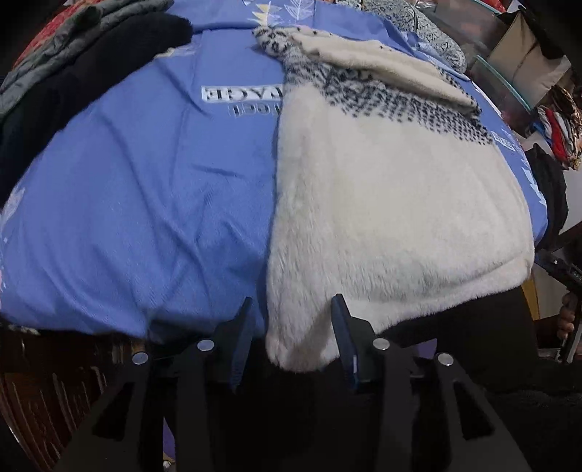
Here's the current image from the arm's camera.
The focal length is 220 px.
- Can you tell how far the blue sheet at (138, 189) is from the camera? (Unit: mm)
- It's about 132 mm away.
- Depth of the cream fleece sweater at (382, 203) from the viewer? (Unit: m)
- Maybe 0.16 m.
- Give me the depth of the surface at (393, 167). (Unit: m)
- 0.18 m, roughly.
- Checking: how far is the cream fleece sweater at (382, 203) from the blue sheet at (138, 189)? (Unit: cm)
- Just about 18 cm.
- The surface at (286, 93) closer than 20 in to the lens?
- yes
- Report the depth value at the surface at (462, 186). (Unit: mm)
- I'd say 194 mm.
